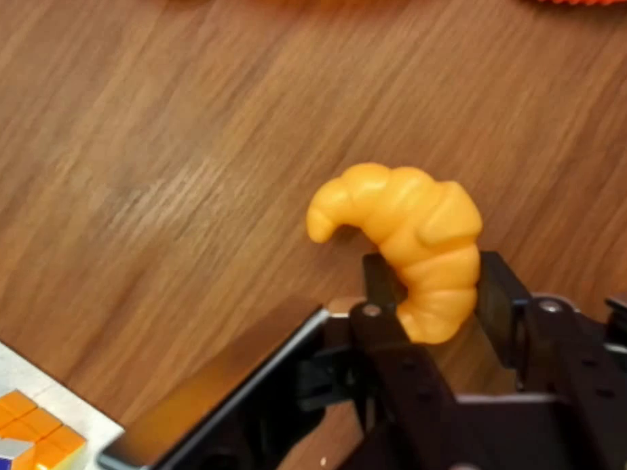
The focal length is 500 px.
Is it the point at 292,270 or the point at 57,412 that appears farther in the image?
the point at 57,412

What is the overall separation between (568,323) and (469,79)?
9.9 centimetres

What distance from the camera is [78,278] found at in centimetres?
19.7

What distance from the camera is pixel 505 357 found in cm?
13.8

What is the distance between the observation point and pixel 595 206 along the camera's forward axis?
0.565 ft

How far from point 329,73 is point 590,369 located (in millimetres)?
133

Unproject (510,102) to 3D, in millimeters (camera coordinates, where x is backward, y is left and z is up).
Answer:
(-175, -71, 48)

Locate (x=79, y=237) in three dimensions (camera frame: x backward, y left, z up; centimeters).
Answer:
(-19.7, 8.8, -0.1)

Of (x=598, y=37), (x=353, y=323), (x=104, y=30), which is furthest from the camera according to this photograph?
(x=104, y=30)

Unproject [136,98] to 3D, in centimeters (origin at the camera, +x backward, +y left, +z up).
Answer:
(-19.1, 6.5, 5.1)

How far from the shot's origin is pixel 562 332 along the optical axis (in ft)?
0.359

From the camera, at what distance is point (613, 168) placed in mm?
171

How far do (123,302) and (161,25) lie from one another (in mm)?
105

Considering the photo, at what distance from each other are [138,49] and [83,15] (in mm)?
24

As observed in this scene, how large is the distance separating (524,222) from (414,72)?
0.068 metres

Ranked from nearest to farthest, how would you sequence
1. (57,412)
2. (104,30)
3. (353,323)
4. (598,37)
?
(353,323)
(598,37)
(104,30)
(57,412)

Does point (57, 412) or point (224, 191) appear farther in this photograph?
point (57, 412)

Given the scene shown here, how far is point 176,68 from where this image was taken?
0.621 ft

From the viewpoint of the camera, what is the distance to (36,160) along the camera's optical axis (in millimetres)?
197

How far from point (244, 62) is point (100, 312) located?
0.109m

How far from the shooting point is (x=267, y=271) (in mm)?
188

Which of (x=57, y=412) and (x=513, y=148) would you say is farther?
(x=57, y=412)

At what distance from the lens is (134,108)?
7.55 inches
